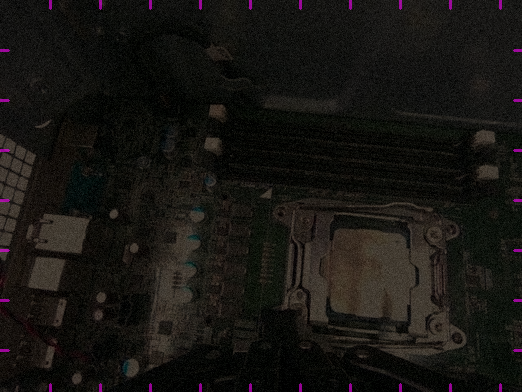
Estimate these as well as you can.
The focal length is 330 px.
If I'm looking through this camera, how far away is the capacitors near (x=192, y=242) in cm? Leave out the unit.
16.6
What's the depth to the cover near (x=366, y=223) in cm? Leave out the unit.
17.8
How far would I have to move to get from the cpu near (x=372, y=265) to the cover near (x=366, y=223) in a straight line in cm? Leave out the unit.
2.4
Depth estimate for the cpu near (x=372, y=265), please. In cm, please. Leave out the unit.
16.5
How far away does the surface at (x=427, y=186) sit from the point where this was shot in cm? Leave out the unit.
18.1
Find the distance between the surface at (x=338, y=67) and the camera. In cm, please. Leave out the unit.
16.0
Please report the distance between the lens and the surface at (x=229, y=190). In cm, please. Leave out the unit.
18.3
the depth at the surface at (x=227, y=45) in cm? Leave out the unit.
15.4
